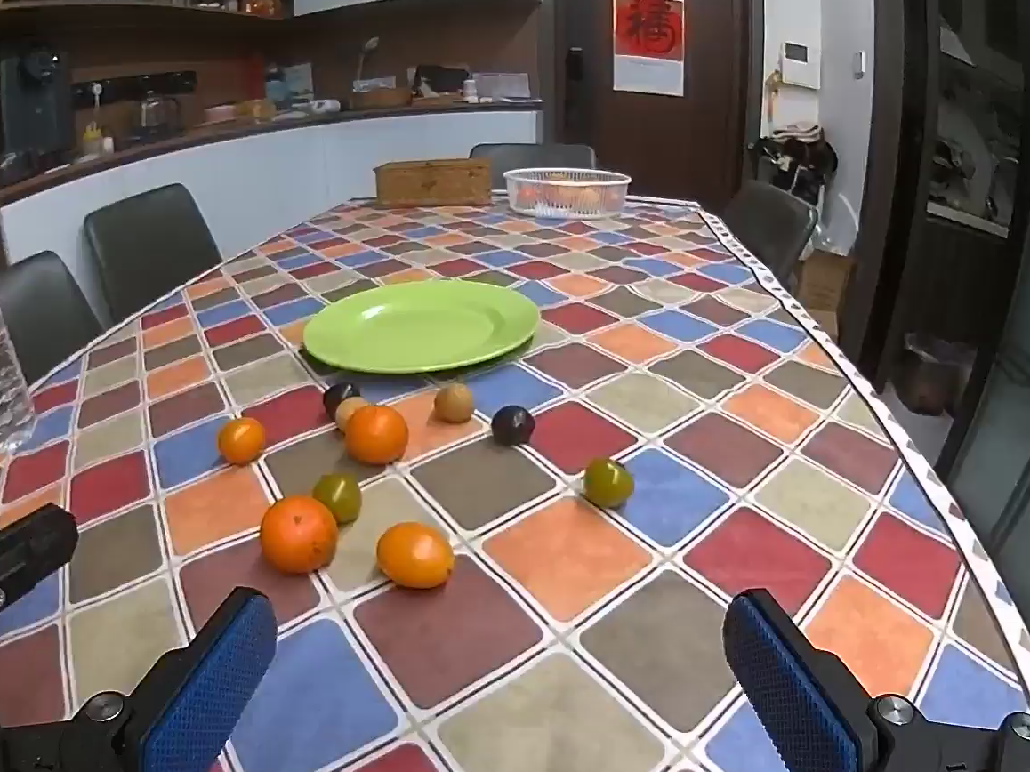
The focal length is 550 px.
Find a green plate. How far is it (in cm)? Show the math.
Position in the image: (420, 326)
Endpoints: (304, 339), (538, 313)
Apparent size = sqrt((538 - 304)**2 + (339 - 313)**2) = 235 px
Actual size ~ 21.8 cm
Depth = focal length * actual size / apparent size = 550 * 21.8 / 235 = 51.0 cm
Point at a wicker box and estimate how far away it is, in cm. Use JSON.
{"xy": [405, 182], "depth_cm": 110.5}
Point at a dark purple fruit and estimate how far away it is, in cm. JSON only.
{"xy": [514, 427], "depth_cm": 34.9}
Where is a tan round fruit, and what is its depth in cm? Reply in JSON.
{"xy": [454, 403], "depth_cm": 37.0}
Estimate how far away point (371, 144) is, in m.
2.01
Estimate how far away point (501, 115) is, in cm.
190.5
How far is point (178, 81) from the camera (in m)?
1.51
